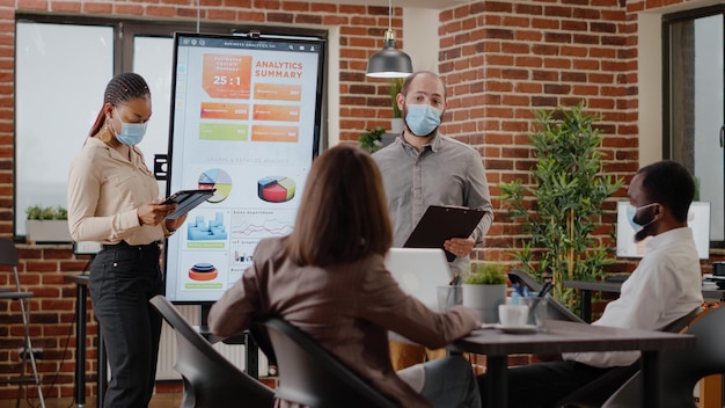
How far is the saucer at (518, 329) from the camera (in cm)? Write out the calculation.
Edges: (498, 329), (537, 329)
Actual span ≈ 10.0 cm
Span in the image = 537 − 498 = 39 px
Focal length ≈ 1110 px
Distance from the camera = focal length × actual span ÷ span in the image = 1110 × 10.0 ÷ 39 = 284.6 cm
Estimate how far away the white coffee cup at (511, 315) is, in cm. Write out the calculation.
Edges: (498, 315), (528, 315)
Actual span ≈ 7.6 cm
Span in the image = 528 − 498 = 30 px
Distance from the camera = focal length × actual span ÷ span in the image = 1110 × 7.6 ÷ 30 = 281.2 cm
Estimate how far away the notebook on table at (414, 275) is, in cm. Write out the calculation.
Edges: (386, 267), (449, 267)
Actual span ≈ 18.3 cm
Span in the image = 449 − 386 = 63 px
Distance from the camera = focal length × actual span ÷ span in the image = 1110 × 18.3 ÷ 63 = 322.4 cm
